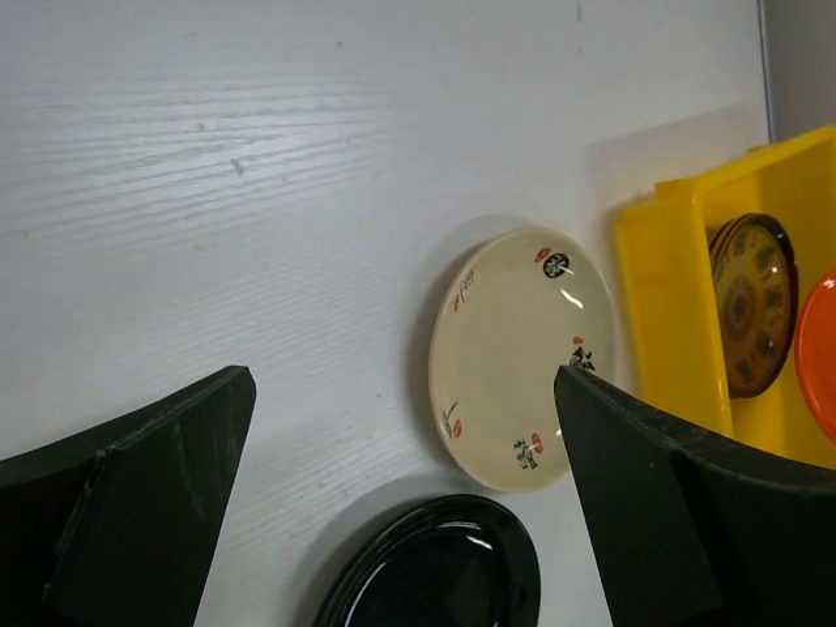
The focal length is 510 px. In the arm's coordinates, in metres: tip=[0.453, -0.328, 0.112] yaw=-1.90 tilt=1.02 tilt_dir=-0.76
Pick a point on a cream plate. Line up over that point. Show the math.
Cream plate: pixel (527, 310)
Where the gripper would land: (292, 357)
Offset right in the image ≈ 0.142 m
Offset up in the image ≈ 0.021 m
Image right, in the arm's axes = (cos(yaw), sin(yaw)) = (cos(-1.90), sin(-1.90)) = (-0.323, -0.946)
Image up, in the arm's axes = (-sin(yaw), cos(yaw)) = (0.946, -0.323)
Move = offset right × image right + offset up × image up = 0.142 × (-0.323, -0.946) + 0.021 × (0.946, -0.323) = (-0.026, -0.141) m
Target = tip + move = (0.453, -0.328) + (-0.026, -0.141) = (0.427, -0.469) m
Length of the move = √((-0.026)² + (-0.141)²) = 0.143 m
Lined up before moving (within 0.02 m)? 0.143 ≥ 0.02, so no
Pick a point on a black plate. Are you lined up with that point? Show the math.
Black plate: pixel (453, 564)
Where the gripper would land: (292, 357)
Offset right in the image ≈ 0.088 m
Offset up in the image ≈ -0.116 m
Image right, in the arm's axes = (cos(yaw), sin(yaw)) = (cos(-1.90), sin(-1.90)) = (-0.323, -0.946)
Image up, in the arm's axes = (-sin(yaw), cos(yaw)) = (0.946, -0.323)
Move = offset right × image right + offset up × image up = 0.088 × (-0.323, -0.946) + (-0.116) × (0.946, -0.323) = (-0.138, -0.046) m
Target = tip + move = (0.453, -0.328) + (-0.138, -0.046) = (0.315, -0.374) m
Length of the move = √((-0.138)² + (-0.046)²) = 0.145 m
Lined up (within 0.02 m)? 0.145 ≥ 0.02, so no
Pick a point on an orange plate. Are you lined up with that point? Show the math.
Orange plate: pixel (817, 329)
Where the gripper would land: (292, 357)
Offset right in the image ≈ 0.375 m
Offset up in the image ≈ 0.006 m
Image right, in the arm's axes = (cos(yaw), sin(yaw)) = (cos(-1.90), sin(-1.90)) = (-0.323, -0.946)
Image up, in the arm's axes = (-sin(yaw), cos(yaw)) = (0.946, -0.323)
Move = offset right × image right + offset up × image up = 0.375 × (-0.323, -0.946) + 0.006 × (0.946, -0.323) = (-0.115, -0.357) m
Target = tip + move = (0.453, -0.328) + (-0.115, -0.357) = (0.338, -0.685) m
Length of the move = √((-0.115)² + (-0.357)²) = 0.375 m
Lined up (within 0.02 m)? 0.375 ≥ 0.02, so no
